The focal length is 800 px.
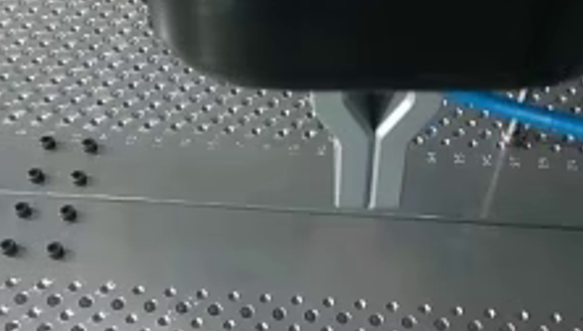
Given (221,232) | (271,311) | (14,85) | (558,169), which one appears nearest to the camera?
(271,311)

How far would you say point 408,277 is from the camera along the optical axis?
51.1 centimetres

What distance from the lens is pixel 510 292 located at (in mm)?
503

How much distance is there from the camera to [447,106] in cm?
60.6

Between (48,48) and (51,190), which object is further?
(48,48)

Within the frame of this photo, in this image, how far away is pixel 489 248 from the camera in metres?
0.525

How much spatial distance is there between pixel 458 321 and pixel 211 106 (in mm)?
245

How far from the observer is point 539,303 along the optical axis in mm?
499

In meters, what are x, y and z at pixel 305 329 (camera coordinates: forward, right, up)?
(0.487, 0.009, -0.100)

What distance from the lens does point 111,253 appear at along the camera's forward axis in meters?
0.523

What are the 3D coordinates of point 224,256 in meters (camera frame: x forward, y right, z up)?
(0.522, -0.044, -0.059)

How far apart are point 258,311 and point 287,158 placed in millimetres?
124

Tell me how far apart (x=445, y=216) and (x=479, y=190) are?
35 millimetres

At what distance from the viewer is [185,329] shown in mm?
487

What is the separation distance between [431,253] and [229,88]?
207 mm

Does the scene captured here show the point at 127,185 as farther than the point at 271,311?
Yes

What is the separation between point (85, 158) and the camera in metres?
0.573

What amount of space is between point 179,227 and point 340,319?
0.411 ft

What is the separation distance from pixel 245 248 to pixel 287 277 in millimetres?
35

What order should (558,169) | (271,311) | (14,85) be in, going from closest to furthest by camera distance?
(271,311) < (558,169) < (14,85)

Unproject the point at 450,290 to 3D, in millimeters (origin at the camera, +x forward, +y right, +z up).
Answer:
(505, 101, -79)

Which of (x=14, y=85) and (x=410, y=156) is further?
(x=14, y=85)

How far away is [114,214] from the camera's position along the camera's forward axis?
0.542m
